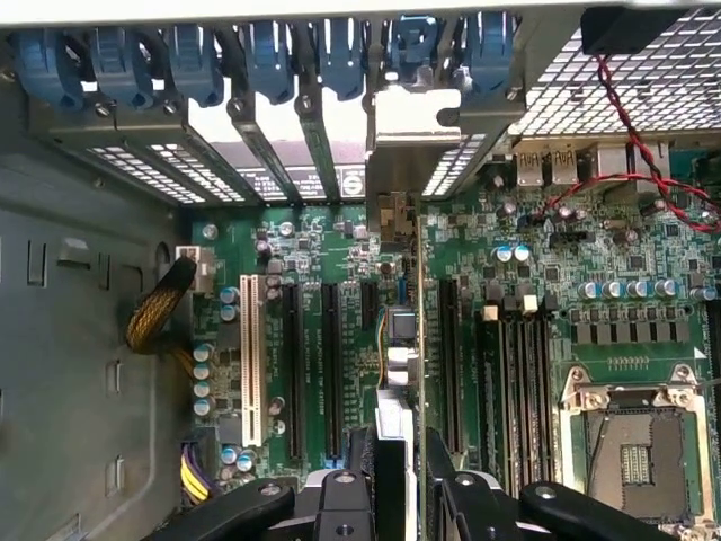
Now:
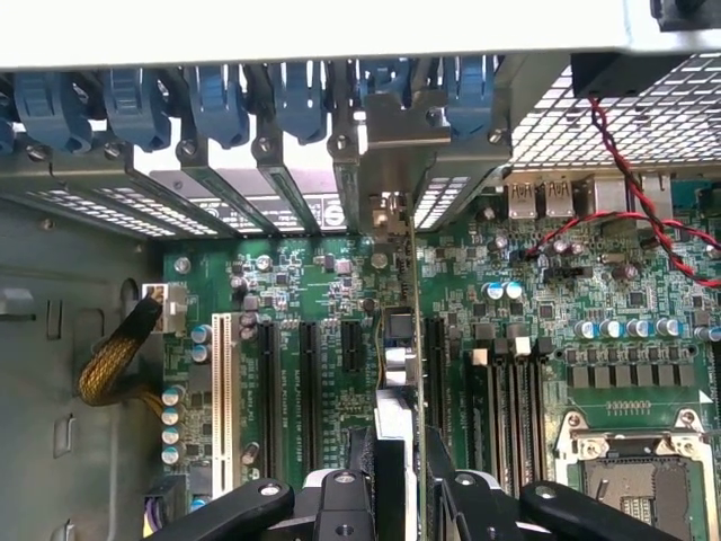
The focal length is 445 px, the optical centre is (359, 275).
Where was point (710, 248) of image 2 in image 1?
[705, 214]
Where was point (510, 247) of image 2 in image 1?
[518, 214]
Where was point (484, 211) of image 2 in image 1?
[494, 179]
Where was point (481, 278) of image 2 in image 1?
[491, 243]
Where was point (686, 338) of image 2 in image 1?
[682, 299]
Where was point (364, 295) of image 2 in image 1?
[381, 259]
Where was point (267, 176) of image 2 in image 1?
[307, 132]
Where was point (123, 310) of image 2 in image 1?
[158, 271]
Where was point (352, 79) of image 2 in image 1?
[385, 41]
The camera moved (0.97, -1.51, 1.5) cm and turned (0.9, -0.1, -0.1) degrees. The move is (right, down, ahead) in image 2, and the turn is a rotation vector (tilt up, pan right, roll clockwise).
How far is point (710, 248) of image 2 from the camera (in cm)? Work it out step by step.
Same point in image 1: (705, 214)
Lens distortion: small
Corrected for the turn = (705, 214) rotated by (-0.9, 0.1, 0.1) degrees = (706, 222)
Disparity in y = 222 − 248 = -26 px
Pixels from centre = 222 − 275 = -53 px
Depth = (focal length × move down − pixels from centre × move ahead) ÷ disparity = (445 × (-1.51) − (-53) × 1.5) ÷ (-26) = (-671.95 − (-79.5)) ÷ (-26) = -592.45 ÷ (-26) = 22.8 cm
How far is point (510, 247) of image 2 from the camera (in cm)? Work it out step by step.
Same point in image 1: (518, 214)
Lens distortion: small
Corrected for the turn = (518, 214) rotated by (-0.9, 0.1, 0.1) degrees = (519, 221)
Disparity in y = 221 − 247 = -26 px
Pixels from centre = 221 − 275 = -54 px
Depth = (focal length × move down − pixels from centre × move ahead) ÷ disparity = (445 × (-1.51) − (-54) × 1.5) ÷ (-26) = (-671.95 − (-81)) ÷ (-26) = -590.95 ÷ (-26) = 22.7 cm
